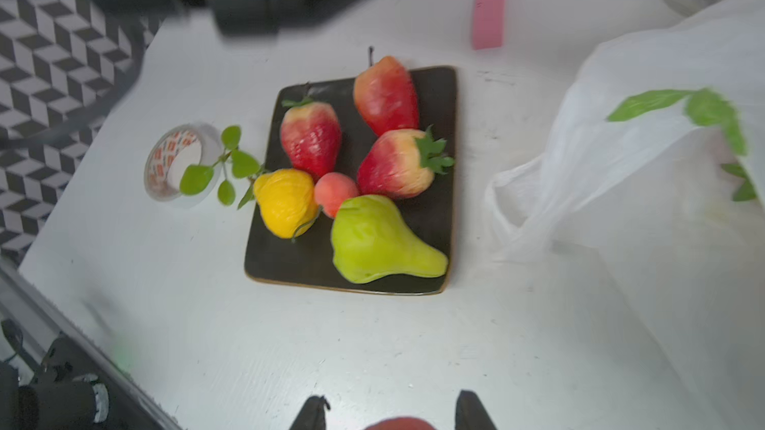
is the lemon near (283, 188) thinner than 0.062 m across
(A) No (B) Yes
(B) Yes
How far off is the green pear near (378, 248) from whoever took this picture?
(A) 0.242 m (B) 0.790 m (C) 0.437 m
(A) 0.242 m
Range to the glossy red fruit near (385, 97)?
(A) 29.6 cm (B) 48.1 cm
(A) 29.6 cm
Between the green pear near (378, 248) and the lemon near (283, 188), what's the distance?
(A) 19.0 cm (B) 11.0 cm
(B) 11.0 cm
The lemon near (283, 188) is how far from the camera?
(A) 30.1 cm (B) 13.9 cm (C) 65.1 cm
(A) 30.1 cm
